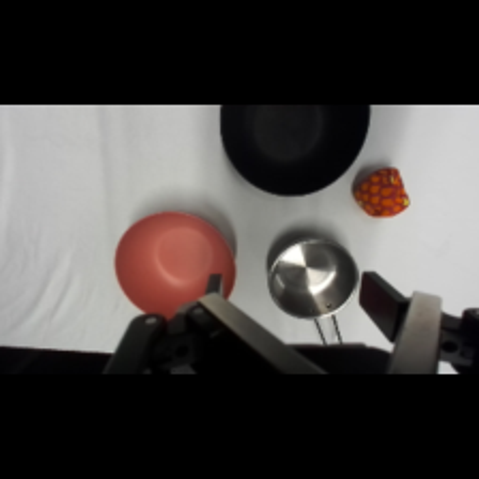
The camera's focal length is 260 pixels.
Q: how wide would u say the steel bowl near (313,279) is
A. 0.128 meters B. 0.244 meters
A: A.
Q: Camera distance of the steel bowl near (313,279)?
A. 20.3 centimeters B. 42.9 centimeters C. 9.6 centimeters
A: B.
